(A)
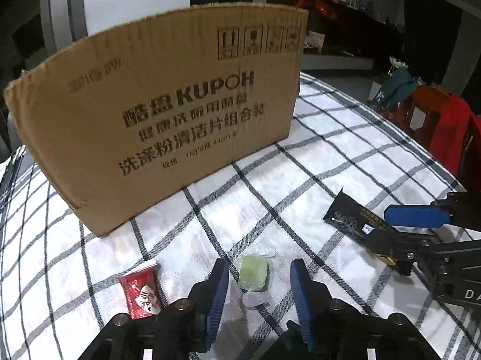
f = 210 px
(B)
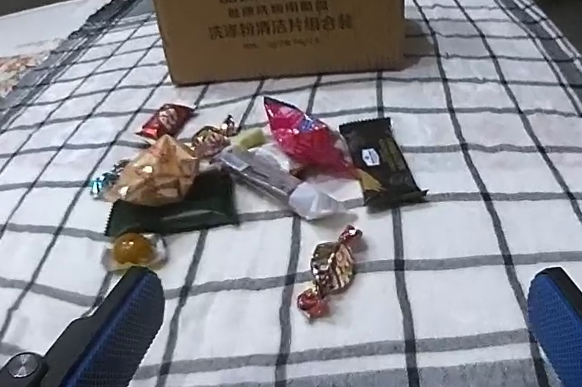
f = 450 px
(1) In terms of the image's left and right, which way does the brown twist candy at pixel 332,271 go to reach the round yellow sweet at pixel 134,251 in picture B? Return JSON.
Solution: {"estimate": "left"}
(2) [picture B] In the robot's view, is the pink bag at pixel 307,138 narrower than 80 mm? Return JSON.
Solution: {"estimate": true}
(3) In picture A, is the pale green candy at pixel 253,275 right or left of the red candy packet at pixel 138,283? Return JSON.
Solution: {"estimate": "right"}
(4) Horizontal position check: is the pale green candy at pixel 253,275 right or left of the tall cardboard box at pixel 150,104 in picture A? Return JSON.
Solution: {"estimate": "right"}
